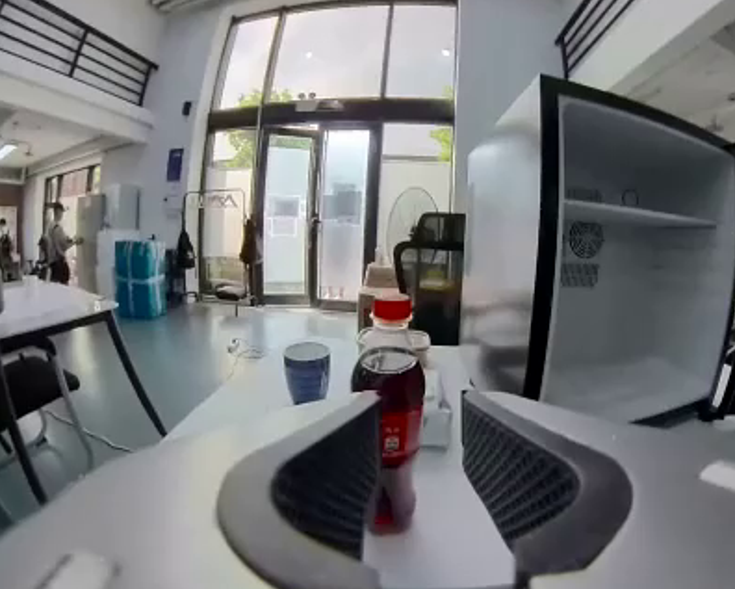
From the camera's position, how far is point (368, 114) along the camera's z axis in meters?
3.083

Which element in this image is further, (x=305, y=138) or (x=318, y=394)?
(x=305, y=138)

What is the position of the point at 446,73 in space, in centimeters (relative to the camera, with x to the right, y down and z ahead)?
(88.4, -276.0, 274.8)

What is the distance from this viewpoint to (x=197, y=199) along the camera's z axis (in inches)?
142.70

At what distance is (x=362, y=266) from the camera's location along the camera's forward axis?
11.526 feet

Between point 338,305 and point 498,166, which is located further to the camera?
point 338,305

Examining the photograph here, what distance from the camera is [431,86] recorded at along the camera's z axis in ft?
9.292

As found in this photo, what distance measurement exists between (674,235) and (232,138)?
4.533 meters

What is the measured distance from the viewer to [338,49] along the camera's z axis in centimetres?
298.9

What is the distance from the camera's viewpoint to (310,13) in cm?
295.0

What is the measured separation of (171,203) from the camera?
11.552ft

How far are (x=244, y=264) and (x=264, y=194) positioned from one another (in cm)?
95.6

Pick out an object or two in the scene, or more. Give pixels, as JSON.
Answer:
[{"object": "bottle", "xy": [386, 422]}]

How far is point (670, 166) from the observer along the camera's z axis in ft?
0.910

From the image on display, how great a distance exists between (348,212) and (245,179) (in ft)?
4.979

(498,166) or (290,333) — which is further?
(290,333)

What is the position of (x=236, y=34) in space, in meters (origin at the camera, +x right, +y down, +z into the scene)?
(-2.269, -3.865, 3.190)

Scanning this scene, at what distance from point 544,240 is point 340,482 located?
273mm
